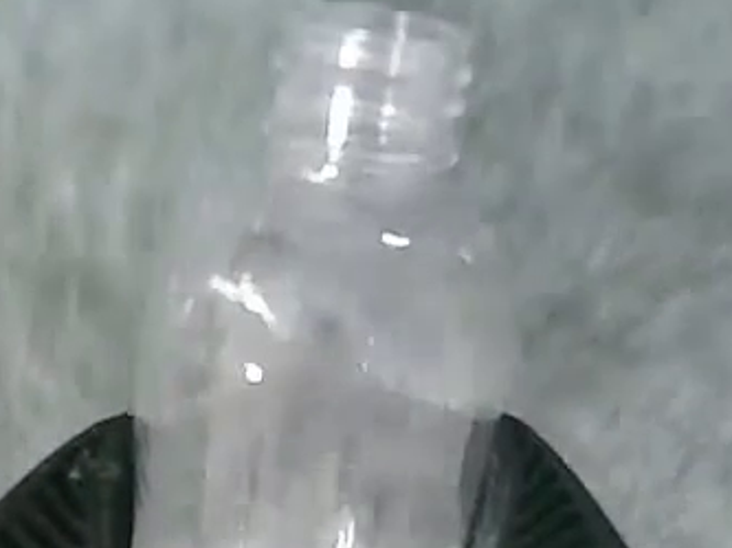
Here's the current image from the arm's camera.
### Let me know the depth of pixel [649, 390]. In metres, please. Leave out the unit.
0.135

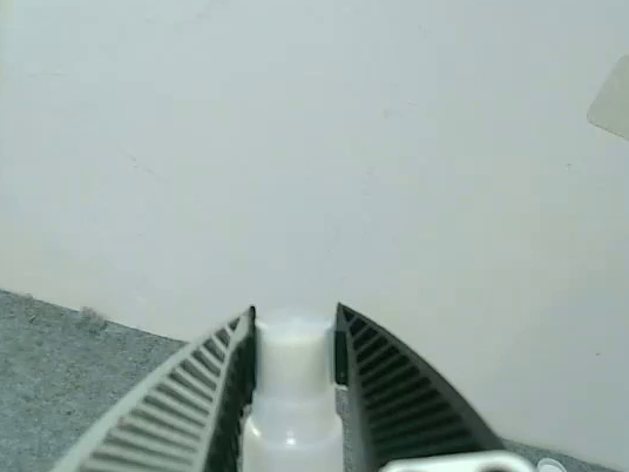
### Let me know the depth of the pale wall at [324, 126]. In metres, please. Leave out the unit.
0.448

